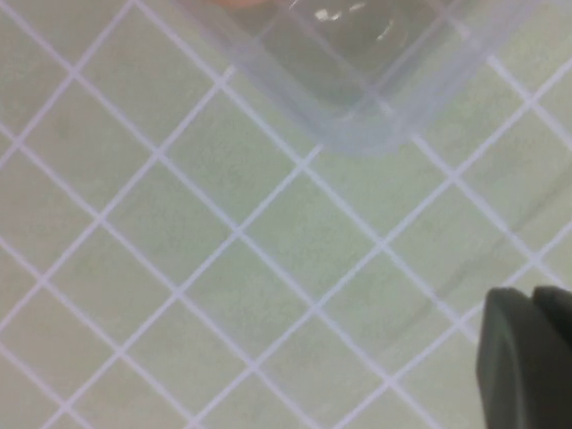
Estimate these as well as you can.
Tell me the distance from the viewpoint to the egg box seen at (368, 118). Measure in millimetres. No need to be exact. Leave out the unit.
264
When you look at this photo, can you tell me which of the two, the point at (6, 212) or the point at (492, 0), is positioned farther away from the camera that took it?
point at (6, 212)
depth of the point at (418, 69)
Measure in millimetres. No need to be exact. Leave out the unit.
257
Guess how far the point at (128, 181) is from the lens. Measure in millimetres. No need to be exact. Leave out the unit.
281
